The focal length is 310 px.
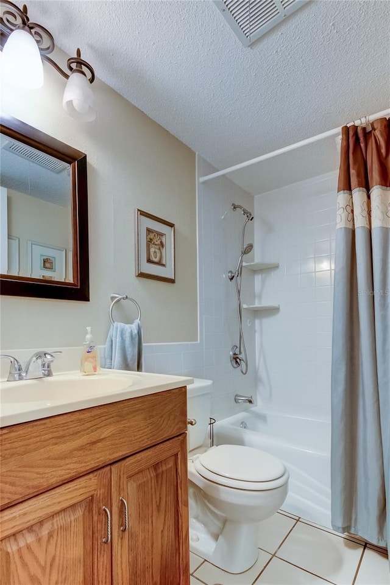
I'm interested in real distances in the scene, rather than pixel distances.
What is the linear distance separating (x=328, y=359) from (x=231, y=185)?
5.16 feet

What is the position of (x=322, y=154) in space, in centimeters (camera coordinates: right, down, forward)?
(89, -96, 218)

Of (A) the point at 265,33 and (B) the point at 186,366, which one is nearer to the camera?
(A) the point at 265,33

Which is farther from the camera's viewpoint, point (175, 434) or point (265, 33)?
point (265, 33)

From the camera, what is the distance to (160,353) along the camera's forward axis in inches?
68.2

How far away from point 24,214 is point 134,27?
876 millimetres

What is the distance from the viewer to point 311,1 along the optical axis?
1166 mm

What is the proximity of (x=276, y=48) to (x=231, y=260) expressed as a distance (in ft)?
4.54

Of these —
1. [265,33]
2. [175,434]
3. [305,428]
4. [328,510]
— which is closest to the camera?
[175,434]

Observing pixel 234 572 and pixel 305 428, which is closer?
pixel 234 572

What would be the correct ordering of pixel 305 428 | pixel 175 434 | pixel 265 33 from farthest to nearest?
pixel 305 428 > pixel 265 33 > pixel 175 434

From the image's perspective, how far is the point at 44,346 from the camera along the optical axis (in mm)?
1182

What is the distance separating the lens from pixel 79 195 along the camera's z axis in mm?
1338

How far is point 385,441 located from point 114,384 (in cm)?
124

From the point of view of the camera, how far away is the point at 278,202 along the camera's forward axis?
9.00ft

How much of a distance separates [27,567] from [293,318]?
7.58 feet

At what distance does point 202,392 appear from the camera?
154cm

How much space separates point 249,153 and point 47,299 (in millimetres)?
1687

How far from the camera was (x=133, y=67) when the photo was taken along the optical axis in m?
1.45

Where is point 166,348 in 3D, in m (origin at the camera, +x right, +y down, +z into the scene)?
(-0.16, 0.32, 1.78)

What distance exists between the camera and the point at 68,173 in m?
1.32

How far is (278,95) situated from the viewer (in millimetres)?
1632

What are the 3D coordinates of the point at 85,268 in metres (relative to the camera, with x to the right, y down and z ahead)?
(-0.47, -0.10, 1.34)
